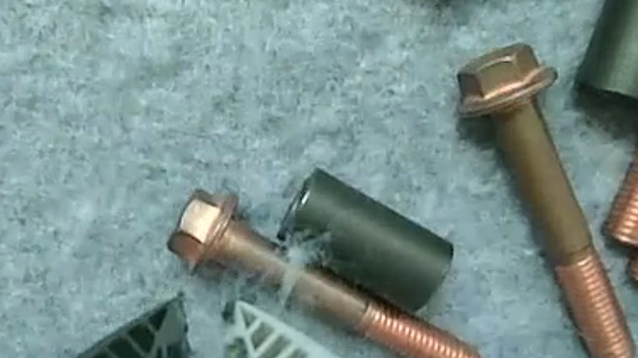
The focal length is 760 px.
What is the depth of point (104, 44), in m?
0.17
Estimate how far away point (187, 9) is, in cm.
17.3
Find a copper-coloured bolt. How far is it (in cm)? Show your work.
Pixel: (211, 234)
Opposite edges: (181, 218), (469, 346)
Span in the image = sqrt((469 - 181)^2 + (346 - 218)^2) = 315 px
Actual span: about 7.1 cm
Depth = focal length * actual span / span in the image = 760 * 7.1 / 315 = 17.1 cm
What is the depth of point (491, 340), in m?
0.18
